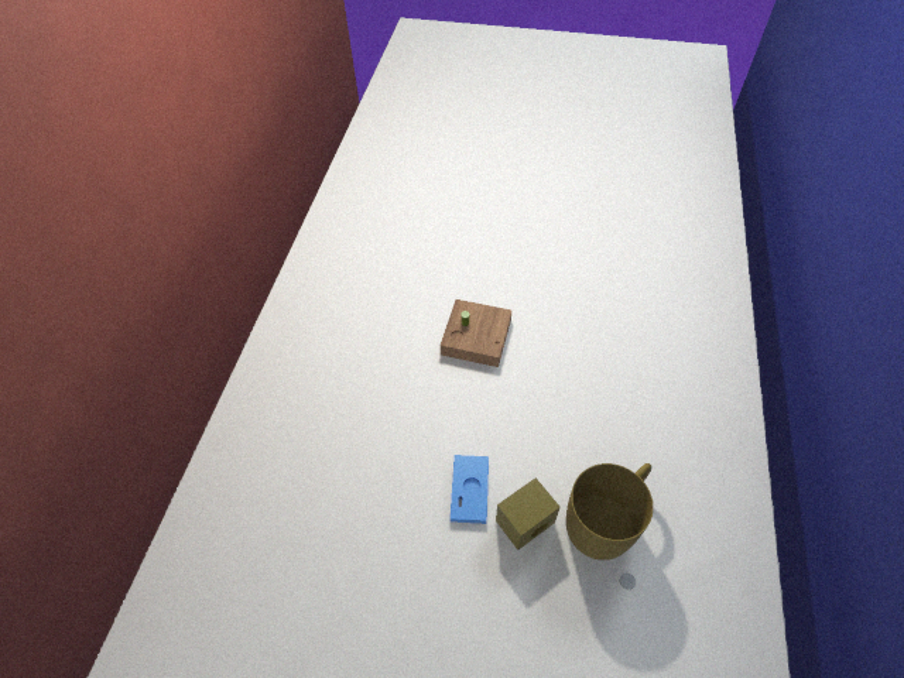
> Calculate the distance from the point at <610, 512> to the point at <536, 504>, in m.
0.119
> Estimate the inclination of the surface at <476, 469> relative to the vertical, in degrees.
89
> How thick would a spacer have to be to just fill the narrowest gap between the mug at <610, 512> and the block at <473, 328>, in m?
0.232
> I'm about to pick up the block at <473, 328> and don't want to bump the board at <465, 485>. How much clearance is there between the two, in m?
0.157
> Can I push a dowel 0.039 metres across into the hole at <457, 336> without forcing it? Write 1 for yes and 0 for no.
0
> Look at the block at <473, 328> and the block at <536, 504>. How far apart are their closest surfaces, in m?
0.210
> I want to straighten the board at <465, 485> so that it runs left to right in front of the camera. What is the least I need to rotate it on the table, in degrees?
86
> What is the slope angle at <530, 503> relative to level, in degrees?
0
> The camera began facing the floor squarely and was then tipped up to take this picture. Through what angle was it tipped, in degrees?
36
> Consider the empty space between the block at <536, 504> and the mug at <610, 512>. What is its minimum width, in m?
0.010
